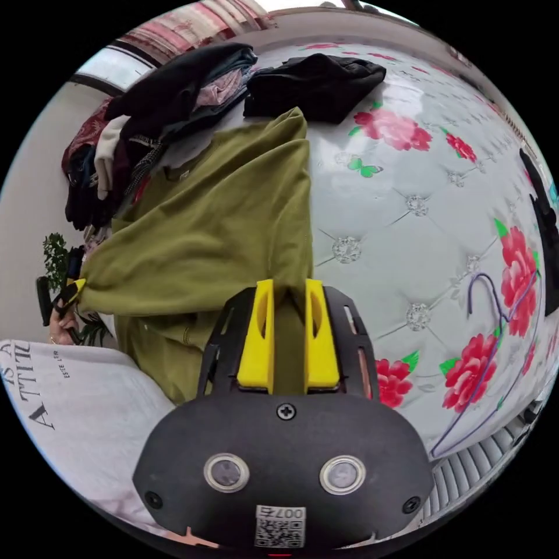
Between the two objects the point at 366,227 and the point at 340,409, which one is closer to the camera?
the point at 340,409

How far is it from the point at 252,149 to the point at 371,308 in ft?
0.933

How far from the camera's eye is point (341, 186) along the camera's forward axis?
0.578 ft

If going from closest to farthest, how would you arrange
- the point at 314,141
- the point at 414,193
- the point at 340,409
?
the point at 340,409 → the point at 414,193 → the point at 314,141

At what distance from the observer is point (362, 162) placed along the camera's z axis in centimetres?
16.8

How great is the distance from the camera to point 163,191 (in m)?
0.291

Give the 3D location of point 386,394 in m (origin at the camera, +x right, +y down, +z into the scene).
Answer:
(0.127, 0.130, 0.144)

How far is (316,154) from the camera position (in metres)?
0.189

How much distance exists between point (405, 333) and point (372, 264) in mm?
86

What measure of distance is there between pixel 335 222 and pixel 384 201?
0.226ft

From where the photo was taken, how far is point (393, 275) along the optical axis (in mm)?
154

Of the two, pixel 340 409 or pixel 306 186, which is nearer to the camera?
pixel 340 409

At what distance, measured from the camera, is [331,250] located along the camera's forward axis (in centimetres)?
17.7

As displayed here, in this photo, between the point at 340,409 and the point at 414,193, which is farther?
the point at 414,193

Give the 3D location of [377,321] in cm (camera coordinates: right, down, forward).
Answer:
(10.4, 3.9, 15.7)

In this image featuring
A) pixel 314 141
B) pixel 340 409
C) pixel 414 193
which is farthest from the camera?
pixel 314 141

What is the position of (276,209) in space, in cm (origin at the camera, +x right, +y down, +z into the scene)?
(-0.6, -9.2, 18.7)

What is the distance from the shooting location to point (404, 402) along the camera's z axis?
0.441 ft

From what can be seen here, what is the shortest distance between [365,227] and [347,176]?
0.253 feet

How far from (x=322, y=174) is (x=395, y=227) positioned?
0.381ft

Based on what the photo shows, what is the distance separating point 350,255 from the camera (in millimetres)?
170

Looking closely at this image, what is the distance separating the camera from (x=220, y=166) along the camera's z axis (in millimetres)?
218

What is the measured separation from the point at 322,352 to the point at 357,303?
0.116 metres
